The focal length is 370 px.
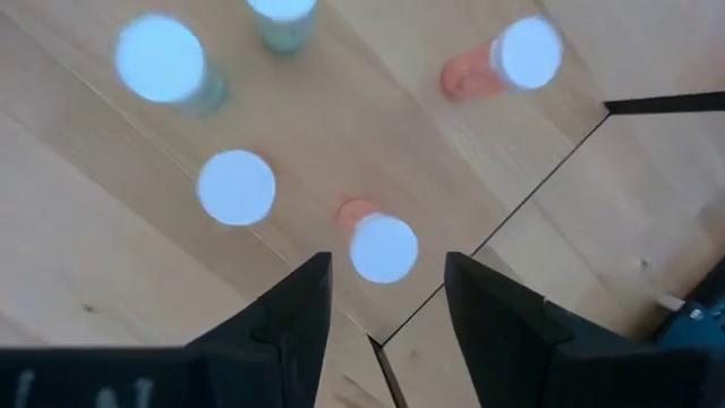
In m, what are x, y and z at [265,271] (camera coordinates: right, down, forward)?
(-0.063, 0.045, 0.242)

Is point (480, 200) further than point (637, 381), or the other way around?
point (480, 200)

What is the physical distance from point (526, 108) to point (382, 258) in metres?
0.132

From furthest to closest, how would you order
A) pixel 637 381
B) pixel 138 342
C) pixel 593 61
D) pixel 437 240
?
pixel 593 61 → pixel 138 342 → pixel 437 240 → pixel 637 381

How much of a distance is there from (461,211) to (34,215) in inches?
9.77

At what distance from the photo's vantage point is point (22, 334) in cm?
22.1

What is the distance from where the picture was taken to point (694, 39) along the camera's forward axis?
27.4 cm

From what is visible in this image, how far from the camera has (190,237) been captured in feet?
0.754

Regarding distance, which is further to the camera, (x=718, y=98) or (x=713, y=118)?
(x=713, y=118)

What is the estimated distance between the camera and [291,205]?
0.193m

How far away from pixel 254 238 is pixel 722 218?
1.255 feet

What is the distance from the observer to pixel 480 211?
214 mm

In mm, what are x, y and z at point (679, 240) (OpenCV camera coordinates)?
(267, 31, 304)

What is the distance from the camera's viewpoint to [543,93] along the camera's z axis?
0.210 m

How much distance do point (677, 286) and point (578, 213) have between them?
12.7 centimetres

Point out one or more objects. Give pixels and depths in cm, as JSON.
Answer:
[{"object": "pink bottle", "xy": [383, 246], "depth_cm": 14.3}]

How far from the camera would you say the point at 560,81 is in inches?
8.30

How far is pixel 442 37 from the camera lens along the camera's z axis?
19.4cm
